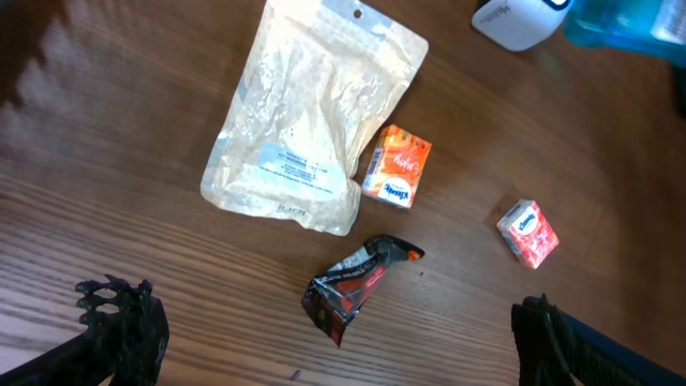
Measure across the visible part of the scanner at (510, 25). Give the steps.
True size: about 9.1 cm
Edge pixels: (473, 25), (558, 25)
Apparent size = 558 - 473 = 85 px
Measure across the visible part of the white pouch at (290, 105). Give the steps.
True size: about 13.4 cm
Edge pixels: (238, 86), (373, 135)
Apparent size = sqrt((373 - 238)^2 + (135 - 86)^2) = 144 px
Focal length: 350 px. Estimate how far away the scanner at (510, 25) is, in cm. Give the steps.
Depth = focal length * true size / apparent size = 350 * 9.1 / 85 = 37.5 cm
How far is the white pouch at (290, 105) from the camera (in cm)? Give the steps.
Depth = focal length * true size / apparent size = 350 * 13.4 / 144 = 32.6 cm
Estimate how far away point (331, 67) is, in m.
0.321
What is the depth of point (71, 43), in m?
0.270
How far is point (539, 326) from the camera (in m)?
0.084
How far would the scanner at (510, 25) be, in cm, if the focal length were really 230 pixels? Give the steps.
Depth = focal length * true size / apparent size = 230 * 9.1 / 85 = 24.6 cm
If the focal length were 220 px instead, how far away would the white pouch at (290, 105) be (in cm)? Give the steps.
Depth = focal length * true size / apparent size = 220 * 13.4 / 144 = 20.5 cm
